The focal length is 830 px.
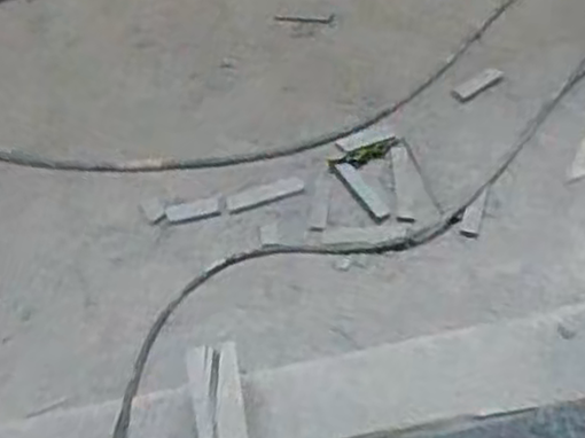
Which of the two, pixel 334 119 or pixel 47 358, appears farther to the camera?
pixel 334 119

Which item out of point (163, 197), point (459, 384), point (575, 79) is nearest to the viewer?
point (459, 384)

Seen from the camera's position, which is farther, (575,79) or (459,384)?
(575,79)

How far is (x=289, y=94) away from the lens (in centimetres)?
93.9

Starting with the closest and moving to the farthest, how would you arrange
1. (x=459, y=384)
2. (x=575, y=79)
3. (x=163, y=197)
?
(x=459, y=384) < (x=163, y=197) < (x=575, y=79)

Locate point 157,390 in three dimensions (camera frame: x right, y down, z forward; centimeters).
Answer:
(-12.4, 15.8, 76.6)

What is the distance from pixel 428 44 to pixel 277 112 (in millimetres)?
212

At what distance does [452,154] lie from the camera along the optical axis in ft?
3.001

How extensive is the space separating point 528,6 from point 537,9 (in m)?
0.012

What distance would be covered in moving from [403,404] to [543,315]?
0.167m

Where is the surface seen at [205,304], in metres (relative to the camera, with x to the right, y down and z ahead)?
(-0.084, 0.083, 0.811)

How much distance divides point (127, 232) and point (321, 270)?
20.1cm

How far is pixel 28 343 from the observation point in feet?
2.570

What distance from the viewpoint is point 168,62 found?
0.929 meters

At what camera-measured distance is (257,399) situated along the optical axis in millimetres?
764

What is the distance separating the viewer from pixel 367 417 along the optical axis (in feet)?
2.503

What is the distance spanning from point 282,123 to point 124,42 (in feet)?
0.667

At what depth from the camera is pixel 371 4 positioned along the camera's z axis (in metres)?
1.031

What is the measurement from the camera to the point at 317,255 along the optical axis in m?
0.844

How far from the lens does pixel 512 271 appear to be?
852 mm

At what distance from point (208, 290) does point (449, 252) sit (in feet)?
0.820

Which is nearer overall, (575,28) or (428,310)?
(428,310)

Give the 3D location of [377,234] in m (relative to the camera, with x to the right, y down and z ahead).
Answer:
(0.088, 0.016, 0.864)
